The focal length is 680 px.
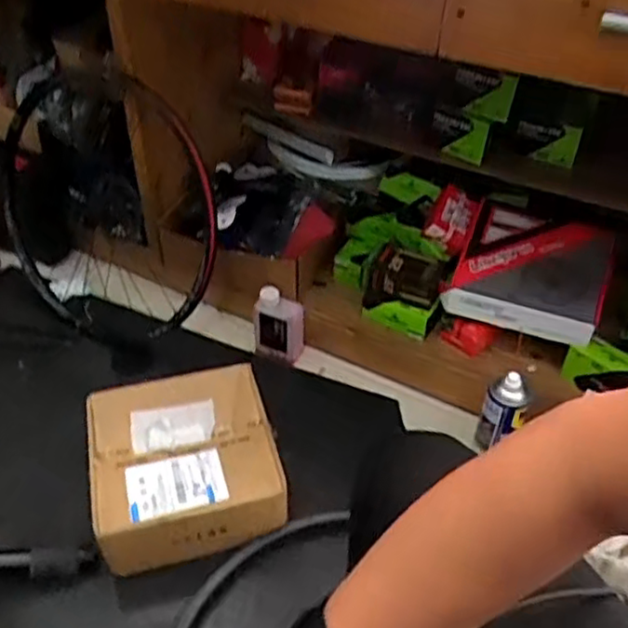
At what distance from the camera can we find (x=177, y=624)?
3.082ft

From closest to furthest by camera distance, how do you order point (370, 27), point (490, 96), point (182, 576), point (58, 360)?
point (370, 27) → point (182, 576) → point (490, 96) → point (58, 360)

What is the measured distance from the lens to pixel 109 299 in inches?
55.88

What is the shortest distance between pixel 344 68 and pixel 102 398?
0.694 meters

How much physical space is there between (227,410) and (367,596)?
0.745m

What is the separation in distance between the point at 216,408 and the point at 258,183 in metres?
0.438

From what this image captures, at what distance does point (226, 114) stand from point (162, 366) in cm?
55.9

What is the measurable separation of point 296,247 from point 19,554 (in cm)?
68.9

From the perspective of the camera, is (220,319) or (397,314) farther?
(220,319)

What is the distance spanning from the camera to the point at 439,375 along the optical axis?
124.9cm

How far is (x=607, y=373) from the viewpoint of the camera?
3.824 ft

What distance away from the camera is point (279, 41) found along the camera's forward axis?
48.58 inches

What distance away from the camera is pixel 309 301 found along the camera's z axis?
132.6 centimetres

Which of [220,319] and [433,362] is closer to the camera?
[433,362]

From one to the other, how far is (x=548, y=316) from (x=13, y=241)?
1121 mm

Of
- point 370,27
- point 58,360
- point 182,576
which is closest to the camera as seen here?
point 370,27

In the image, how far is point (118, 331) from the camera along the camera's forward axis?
4.699 ft

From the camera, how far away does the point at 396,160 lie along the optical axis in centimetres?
135.4

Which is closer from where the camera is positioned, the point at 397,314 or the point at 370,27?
the point at 370,27

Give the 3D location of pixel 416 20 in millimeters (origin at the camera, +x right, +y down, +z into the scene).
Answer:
(124, -357, 827)

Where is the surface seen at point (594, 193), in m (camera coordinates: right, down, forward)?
(0.471, -0.203, 1.147)

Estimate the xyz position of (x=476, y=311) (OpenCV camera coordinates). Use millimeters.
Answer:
(284, -5, 1192)

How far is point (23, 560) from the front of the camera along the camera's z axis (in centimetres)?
98.6
